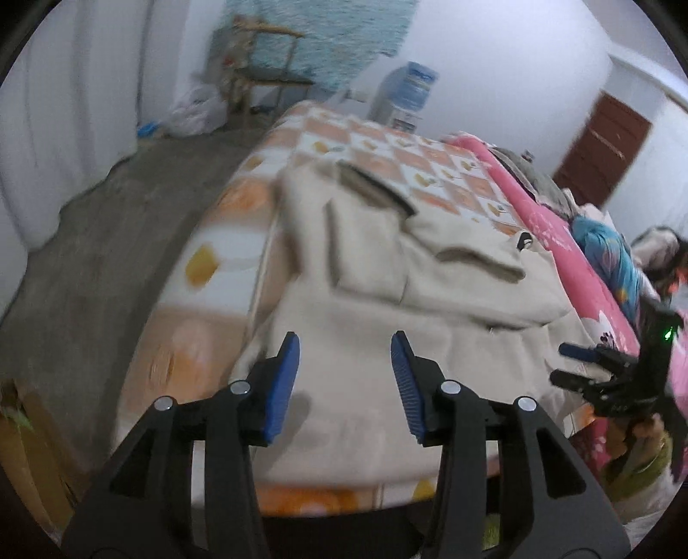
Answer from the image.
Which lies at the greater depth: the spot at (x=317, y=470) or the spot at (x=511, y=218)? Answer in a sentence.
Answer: The spot at (x=511, y=218) is the farther one.
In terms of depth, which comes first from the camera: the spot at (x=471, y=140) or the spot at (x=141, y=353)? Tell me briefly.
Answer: Looks like the spot at (x=141, y=353).
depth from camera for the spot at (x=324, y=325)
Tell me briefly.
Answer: Somewhere near 7.5 inches.
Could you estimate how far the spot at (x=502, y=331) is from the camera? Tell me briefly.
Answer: 9.7 inches, roughly.
